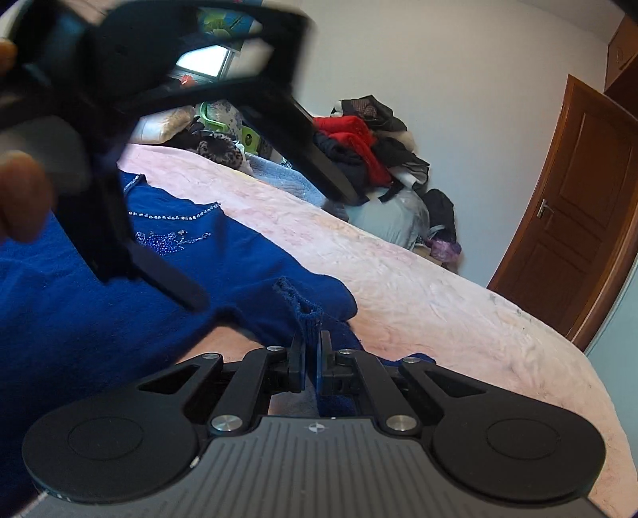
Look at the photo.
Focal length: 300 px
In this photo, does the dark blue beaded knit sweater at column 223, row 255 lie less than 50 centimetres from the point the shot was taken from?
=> Yes
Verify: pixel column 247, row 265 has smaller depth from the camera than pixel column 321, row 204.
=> Yes
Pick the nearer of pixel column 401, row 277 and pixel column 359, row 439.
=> Pixel column 359, row 439
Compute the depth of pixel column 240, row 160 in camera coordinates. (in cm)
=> 83.5 centimetres
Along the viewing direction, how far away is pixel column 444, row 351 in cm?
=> 29.0 centimetres
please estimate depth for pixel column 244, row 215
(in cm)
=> 44.5 centimetres
